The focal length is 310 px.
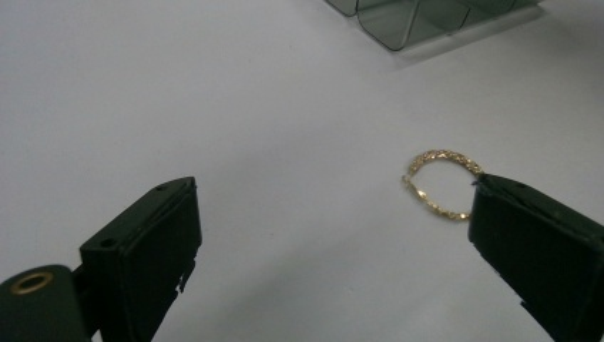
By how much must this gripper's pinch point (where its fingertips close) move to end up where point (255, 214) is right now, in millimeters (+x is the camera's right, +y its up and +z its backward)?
(-33, -14, -43)

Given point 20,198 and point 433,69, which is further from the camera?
point 433,69

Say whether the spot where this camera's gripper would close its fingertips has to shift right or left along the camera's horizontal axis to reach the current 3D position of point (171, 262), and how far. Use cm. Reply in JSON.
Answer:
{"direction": "left", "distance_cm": 4.2}

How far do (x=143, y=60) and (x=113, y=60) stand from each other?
2.3cm

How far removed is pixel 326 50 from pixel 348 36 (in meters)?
0.028

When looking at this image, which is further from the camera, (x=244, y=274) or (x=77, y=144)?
(x=77, y=144)

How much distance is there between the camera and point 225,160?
177 mm

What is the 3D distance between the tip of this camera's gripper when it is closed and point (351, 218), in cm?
4.8

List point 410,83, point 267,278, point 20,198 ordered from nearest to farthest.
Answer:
1. point 267,278
2. point 20,198
3. point 410,83

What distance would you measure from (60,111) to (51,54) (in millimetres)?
70

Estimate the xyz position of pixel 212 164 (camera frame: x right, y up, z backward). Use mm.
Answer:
(-50, 4, -175)

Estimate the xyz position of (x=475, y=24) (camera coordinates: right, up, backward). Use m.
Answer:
(0.151, 0.128, -0.267)

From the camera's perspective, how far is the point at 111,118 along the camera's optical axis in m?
0.194

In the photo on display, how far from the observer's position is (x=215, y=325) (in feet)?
0.415

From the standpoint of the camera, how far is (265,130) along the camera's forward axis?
190 millimetres

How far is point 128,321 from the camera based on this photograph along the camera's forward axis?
0.061 metres

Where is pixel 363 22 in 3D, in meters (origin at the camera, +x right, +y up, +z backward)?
(0.053, 0.128, -0.263)

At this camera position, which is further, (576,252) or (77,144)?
(77,144)

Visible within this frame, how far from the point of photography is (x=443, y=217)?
15.7 cm

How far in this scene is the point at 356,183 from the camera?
169mm

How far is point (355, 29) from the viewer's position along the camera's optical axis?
26.0 centimetres

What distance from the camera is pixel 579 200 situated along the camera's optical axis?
165mm

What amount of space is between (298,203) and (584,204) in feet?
0.500

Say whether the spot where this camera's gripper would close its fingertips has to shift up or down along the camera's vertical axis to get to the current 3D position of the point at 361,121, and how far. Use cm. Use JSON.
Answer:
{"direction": "up", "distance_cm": 3.9}

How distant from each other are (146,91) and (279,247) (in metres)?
0.145

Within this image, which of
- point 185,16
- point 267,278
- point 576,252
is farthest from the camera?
point 185,16

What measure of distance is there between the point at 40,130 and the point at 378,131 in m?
0.207
